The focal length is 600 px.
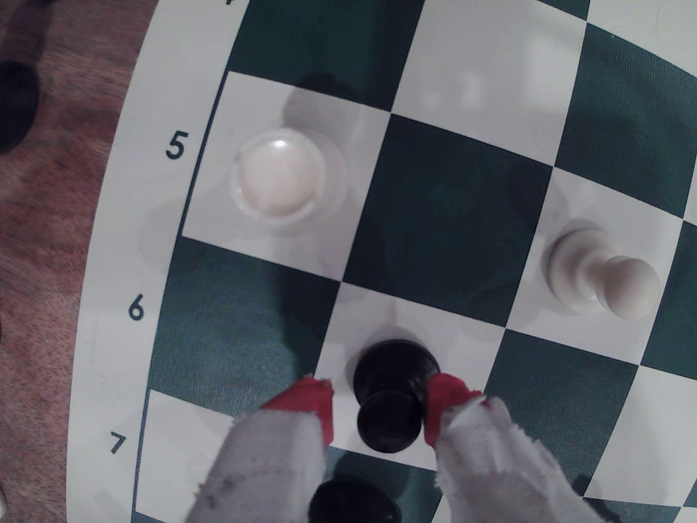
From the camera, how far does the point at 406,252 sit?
4.92 inches

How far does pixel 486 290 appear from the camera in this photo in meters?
0.126

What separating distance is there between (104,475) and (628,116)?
0.510ft

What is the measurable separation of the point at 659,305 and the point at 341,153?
8.2 centimetres

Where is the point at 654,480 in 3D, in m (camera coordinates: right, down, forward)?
(0.082, 0.059, 0.131)

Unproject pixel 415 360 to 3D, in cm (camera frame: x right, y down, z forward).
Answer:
(1.4, 2.0, 12.1)

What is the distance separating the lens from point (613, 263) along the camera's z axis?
10.2 cm

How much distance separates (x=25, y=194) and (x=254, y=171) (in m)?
0.073

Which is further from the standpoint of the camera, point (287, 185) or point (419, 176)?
point (419, 176)

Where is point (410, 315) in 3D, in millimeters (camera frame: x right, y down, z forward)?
(13, 11, 127)

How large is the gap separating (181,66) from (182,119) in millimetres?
12

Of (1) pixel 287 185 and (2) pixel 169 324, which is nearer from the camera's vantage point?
(1) pixel 287 185

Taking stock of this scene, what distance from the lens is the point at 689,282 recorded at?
12.5 centimetres

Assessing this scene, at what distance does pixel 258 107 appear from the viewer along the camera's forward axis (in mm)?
122

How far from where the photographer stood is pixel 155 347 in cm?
12.9

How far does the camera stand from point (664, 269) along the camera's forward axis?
0.124 metres

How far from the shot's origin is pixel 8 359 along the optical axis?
0.131 metres

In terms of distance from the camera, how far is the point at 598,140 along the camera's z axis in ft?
0.398

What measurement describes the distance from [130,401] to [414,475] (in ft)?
0.227

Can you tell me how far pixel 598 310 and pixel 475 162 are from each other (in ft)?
0.144

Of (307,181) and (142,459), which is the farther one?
(142,459)
